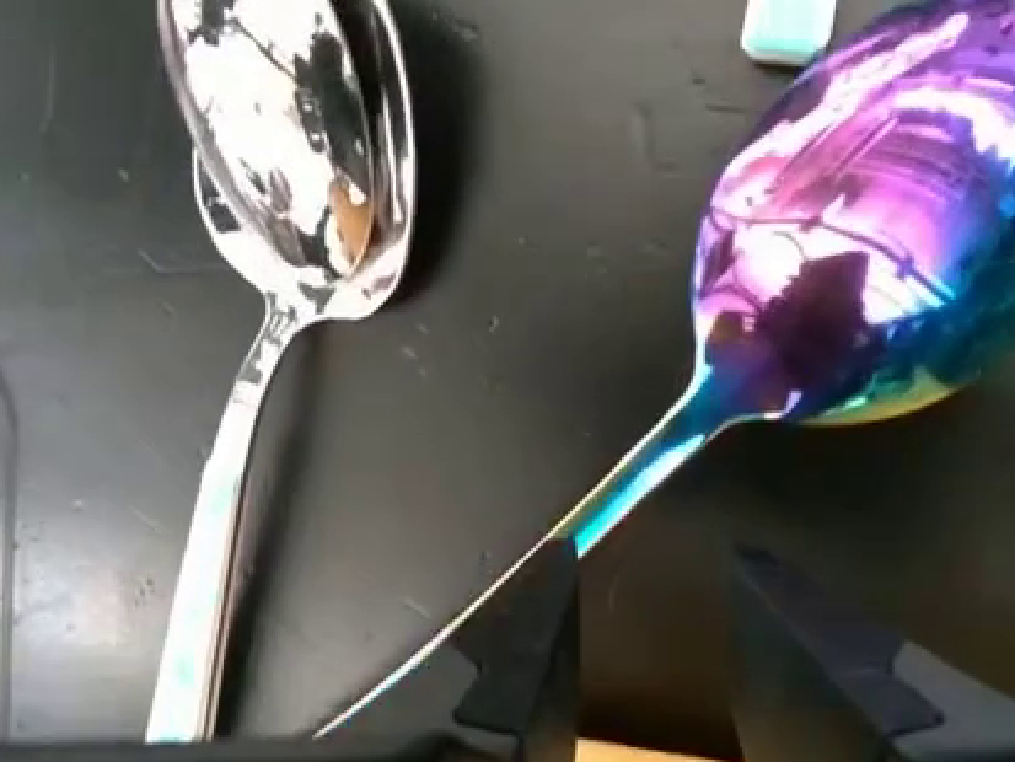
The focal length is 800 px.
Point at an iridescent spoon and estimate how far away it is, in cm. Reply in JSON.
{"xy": [922, 185], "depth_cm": 8.9}
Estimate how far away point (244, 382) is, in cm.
14.6
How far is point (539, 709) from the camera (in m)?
0.061
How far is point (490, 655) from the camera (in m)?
0.069
